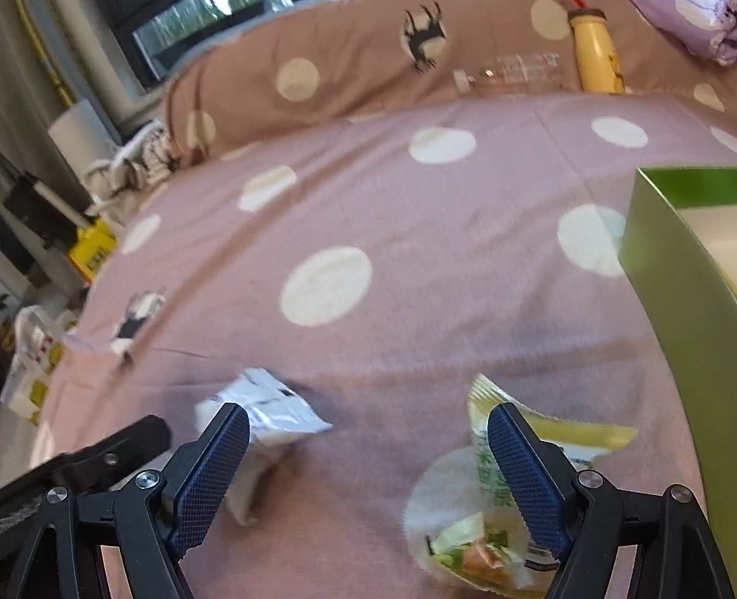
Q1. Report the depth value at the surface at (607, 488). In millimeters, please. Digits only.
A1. 62

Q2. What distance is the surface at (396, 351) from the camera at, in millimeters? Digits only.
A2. 202

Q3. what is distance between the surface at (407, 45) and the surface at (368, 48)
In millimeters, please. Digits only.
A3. 56

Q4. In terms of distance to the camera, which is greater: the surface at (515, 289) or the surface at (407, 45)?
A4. surface at (407, 45)

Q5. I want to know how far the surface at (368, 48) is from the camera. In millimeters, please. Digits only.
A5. 422

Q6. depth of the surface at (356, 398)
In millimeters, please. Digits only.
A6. 190

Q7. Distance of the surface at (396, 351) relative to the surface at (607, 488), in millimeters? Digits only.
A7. 147

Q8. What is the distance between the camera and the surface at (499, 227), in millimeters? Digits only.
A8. 239

